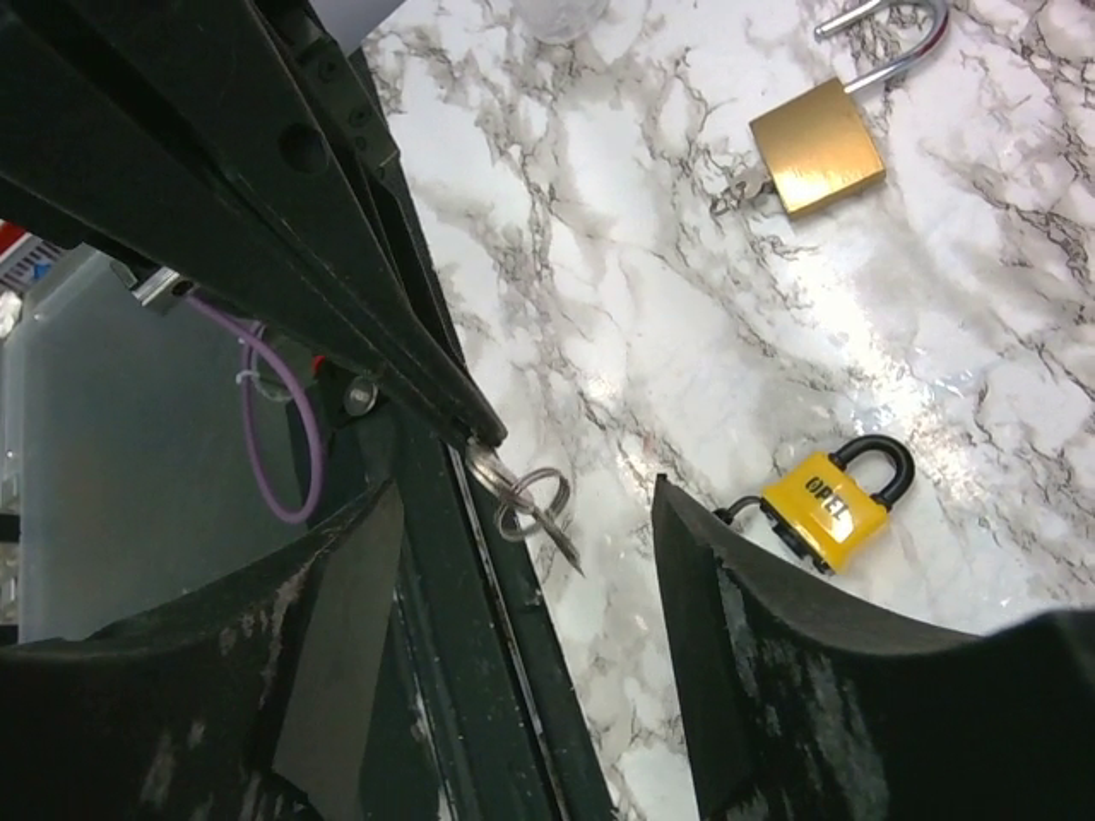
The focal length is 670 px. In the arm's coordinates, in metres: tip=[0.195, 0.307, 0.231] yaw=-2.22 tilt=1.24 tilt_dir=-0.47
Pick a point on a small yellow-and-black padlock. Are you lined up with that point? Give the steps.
Small yellow-and-black padlock: at (818, 512)
Going straight down, the gripper lands at: (524, 502)
Error right in the picture ≈ 0.042 m
Error up in the picture ≈ 0.023 m
Picture right, in the arm's axes = (cos(yaw), sin(yaw)) = (cos(-2.22), sin(-2.22)) = (-0.605, -0.797)
Picture up, in the arm's axes = (-sin(yaw), cos(yaw)) = (0.797, -0.605)
Move = error right × picture right + error up × picture up = 0.042 × (-0.605, -0.797) + 0.023 × (0.797, -0.605) = (-0.007, -0.047) m
Goal = tip + move = (0.195, 0.307) + (-0.007, -0.047) = (0.188, 0.260) m
Distance to move = √((-0.007)² + (-0.047)²) = 0.048 m
Lined up (within 0.02 m)? 0.048 ≥ 0.02, so no
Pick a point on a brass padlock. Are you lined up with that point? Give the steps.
Brass padlock: at (815, 144)
Going straight down, the gripper lands at: (524, 502)
Error right in the picture ≈ 0.065 m
Error up in the picture ≈ 0.217 m
Picture right, in the arm's axes = (cos(yaw), sin(yaw)) = (cos(-2.22), sin(-2.22)) = (-0.605, -0.797)
Picture up, in the arm's axes = (-sin(yaw), cos(yaw)) = (0.797, -0.605)
Move = error right × picture right + error up × picture up = 0.065 × (-0.605, -0.797) + 0.217 × (0.797, -0.605) = (0.134, -0.183) m
Goal = tip + move = (0.195, 0.307) + (0.134, -0.183) = (0.329, 0.124) m
Distance to move = √(0.134² + (-0.183)²) = 0.227 m
Lined up (within 0.02 m)? 0.227 ≥ 0.02, so no
